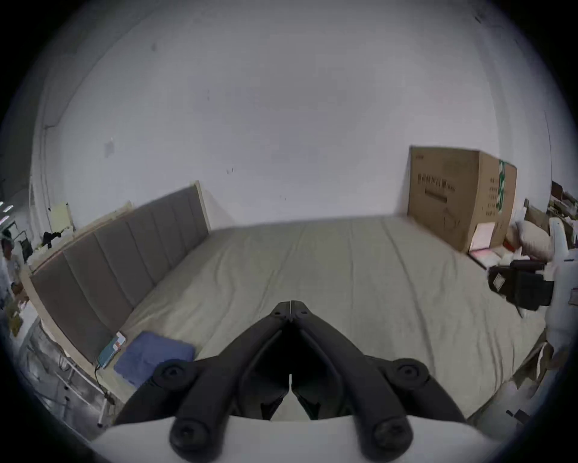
How much distance separates the camera from the spot at (406, 265), in inches? Number only.
Answer: 22.4
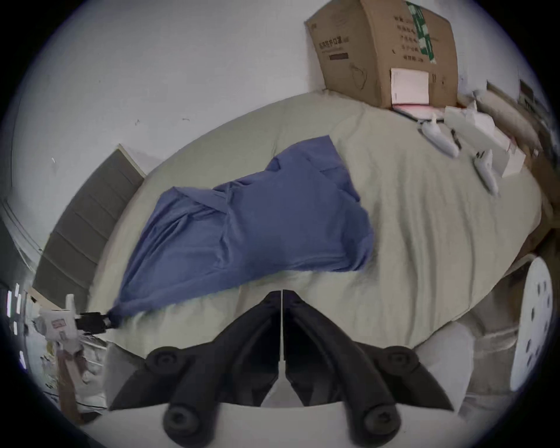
How much distance separates the camera from the spot at (267, 277), in inches? Number only.
Answer: 8.5
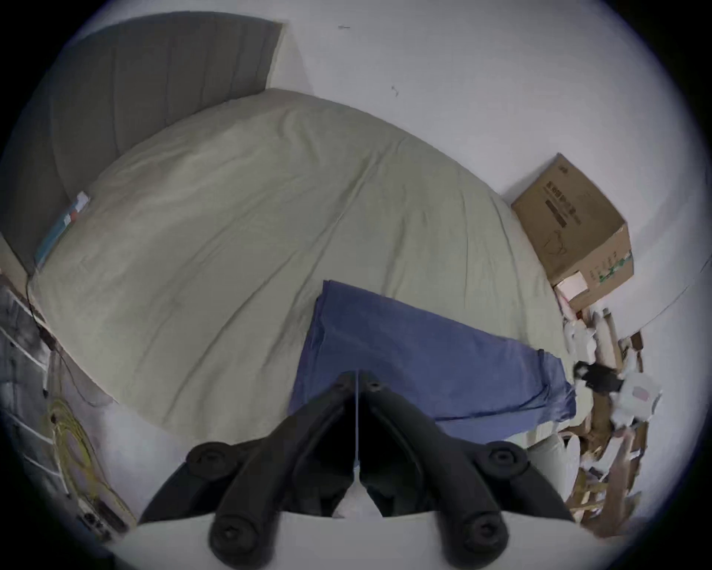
How much distance separates the camera from the spot at (408, 155), in inches? Number only.
Answer: 23.3
